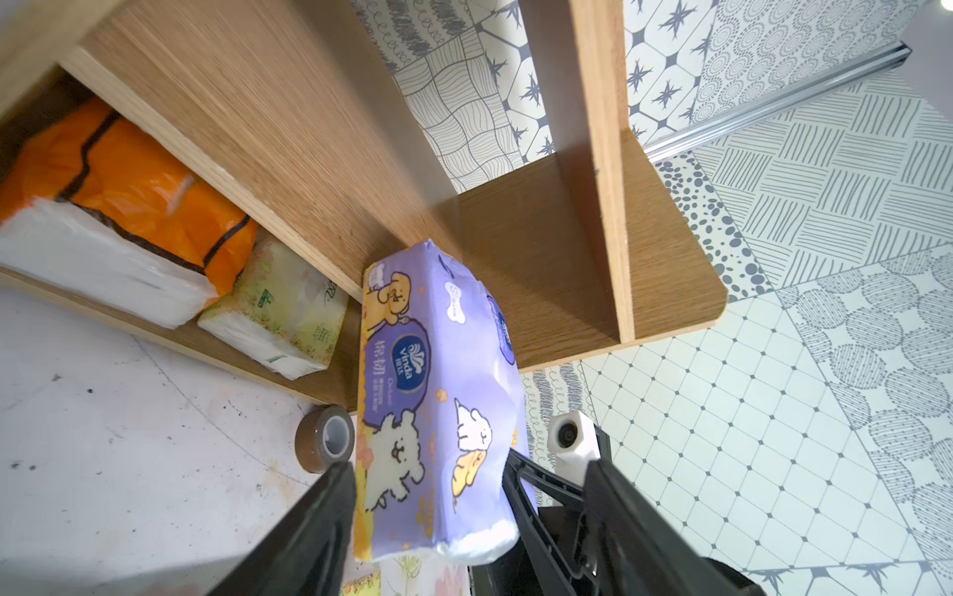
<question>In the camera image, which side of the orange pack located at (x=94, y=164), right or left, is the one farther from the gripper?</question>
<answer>Left</answer>
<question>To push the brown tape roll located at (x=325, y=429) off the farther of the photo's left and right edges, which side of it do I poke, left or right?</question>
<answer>Left</answer>
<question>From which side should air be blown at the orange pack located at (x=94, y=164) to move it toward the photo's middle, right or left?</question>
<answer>Left</answer>
